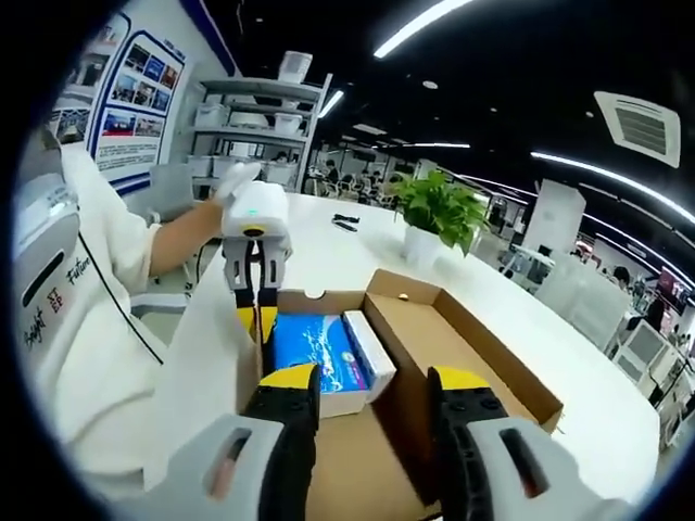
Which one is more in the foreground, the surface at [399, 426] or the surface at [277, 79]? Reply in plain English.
That would be the surface at [399, 426].

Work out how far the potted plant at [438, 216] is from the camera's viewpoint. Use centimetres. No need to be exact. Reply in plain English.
Looks like 69 centimetres.

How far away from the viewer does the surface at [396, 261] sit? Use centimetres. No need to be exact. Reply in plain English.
I'd estimate 79 centimetres.

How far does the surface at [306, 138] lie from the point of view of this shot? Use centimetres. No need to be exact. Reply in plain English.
Approximately 201 centimetres.

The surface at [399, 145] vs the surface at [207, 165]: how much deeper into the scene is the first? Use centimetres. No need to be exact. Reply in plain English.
The gap is 304 centimetres.

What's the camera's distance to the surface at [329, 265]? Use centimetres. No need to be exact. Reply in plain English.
Approximately 62 centimetres.

